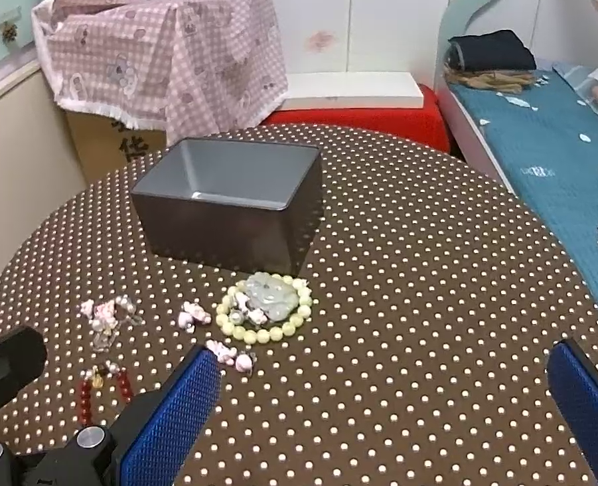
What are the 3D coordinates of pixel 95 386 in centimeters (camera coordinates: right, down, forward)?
(-15.7, 10.5, 26.8)

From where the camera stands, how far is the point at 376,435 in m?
0.229

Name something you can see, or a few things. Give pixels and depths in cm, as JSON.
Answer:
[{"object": "small pink charm", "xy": [230, 358], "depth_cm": 27.8}]

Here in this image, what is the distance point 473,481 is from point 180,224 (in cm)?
28.6

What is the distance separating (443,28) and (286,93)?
0.725m

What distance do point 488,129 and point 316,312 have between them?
3.530 ft

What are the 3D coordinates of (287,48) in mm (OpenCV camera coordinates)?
(-78, -821, 1611)

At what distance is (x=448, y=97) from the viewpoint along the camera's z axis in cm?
143.0

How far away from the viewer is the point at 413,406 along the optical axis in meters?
0.239

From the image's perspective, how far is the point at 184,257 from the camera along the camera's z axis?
14.21 inches

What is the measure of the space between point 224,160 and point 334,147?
18.1 centimetres

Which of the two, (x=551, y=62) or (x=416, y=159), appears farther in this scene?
(x=551, y=62)

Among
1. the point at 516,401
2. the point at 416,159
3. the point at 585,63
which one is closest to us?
the point at 516,401

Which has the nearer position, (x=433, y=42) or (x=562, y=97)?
(x=562, y=97)

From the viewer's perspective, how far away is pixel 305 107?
57.47 inches

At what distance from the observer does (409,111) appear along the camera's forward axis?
1416 millimetres

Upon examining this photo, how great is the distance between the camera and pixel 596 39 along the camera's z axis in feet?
4.421

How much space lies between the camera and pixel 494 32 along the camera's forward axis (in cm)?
139.2
